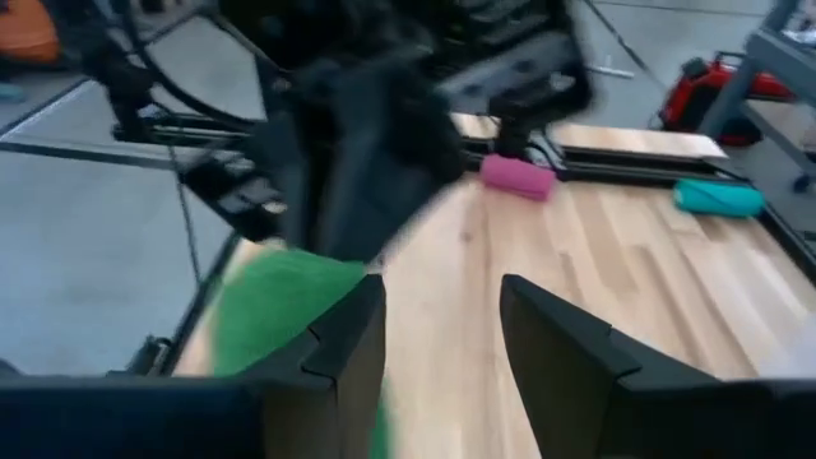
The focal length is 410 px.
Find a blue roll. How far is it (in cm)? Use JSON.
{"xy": [723, 199], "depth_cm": 59.5}
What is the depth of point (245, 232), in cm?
21.7
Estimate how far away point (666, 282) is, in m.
0.508
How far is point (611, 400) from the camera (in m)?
0.060
